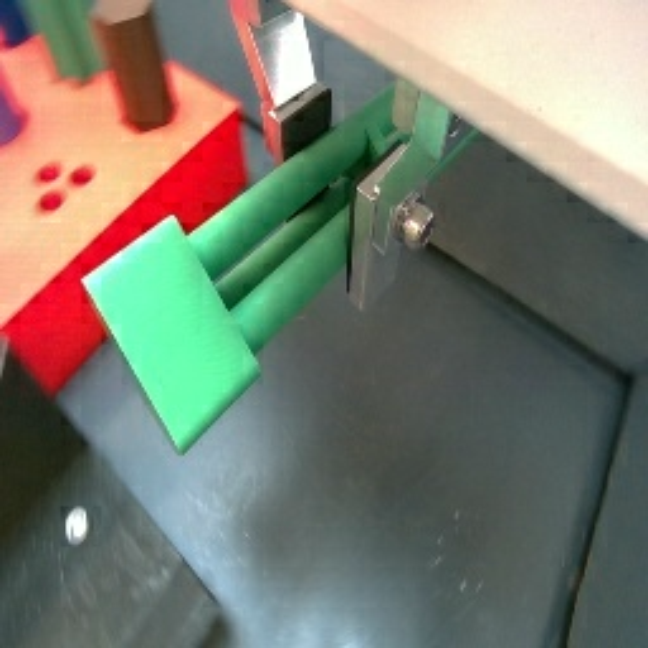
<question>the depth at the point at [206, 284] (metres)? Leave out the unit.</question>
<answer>0.105</answer>
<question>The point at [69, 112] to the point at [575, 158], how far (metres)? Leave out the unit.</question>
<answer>0.295</answer>
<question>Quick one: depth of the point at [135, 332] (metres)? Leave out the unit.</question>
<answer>0.098</answer>
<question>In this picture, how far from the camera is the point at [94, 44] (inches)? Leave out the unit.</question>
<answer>10.6</answer>
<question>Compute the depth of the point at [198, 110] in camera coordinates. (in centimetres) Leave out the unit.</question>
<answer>26.0</answer>
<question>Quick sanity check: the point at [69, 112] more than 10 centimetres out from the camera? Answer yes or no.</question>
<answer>yes</answer>
